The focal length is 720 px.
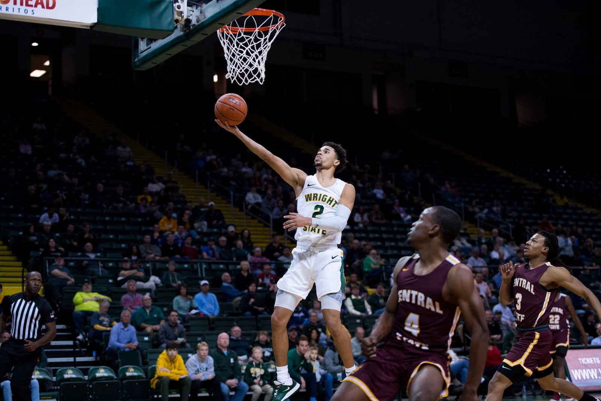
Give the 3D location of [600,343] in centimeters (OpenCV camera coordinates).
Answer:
(633, 302, 1512)

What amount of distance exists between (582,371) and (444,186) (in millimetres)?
11885

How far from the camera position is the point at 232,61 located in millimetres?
11328

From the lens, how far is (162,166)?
2295cm

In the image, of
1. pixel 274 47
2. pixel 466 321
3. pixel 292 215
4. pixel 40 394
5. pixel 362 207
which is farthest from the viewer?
pixel 274 47

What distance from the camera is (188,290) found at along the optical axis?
574 inches

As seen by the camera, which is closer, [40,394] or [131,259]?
[40,394]

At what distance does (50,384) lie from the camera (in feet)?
36.8

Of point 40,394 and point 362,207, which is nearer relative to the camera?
point 40,394

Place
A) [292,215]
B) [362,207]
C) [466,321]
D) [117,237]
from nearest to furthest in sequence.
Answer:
[466,321], [292,215], [117,237], [362,207]

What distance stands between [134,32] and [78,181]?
419 inches

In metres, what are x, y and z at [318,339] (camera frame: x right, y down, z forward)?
(0.35, 2.62, 13.57)

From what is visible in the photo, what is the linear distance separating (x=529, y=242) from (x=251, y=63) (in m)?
5.42

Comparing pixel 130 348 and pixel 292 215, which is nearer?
pixel 292 215

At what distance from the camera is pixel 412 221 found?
2256 centimetres

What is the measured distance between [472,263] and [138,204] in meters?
8.95

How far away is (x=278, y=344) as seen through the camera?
7020mm

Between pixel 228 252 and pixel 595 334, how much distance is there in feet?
29.5

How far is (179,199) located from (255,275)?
463 cm

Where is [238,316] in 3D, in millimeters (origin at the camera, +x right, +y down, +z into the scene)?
(-1258, 2338, 14500)

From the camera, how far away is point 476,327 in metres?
4.57

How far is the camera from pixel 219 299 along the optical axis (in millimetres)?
15086

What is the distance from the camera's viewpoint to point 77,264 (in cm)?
1464
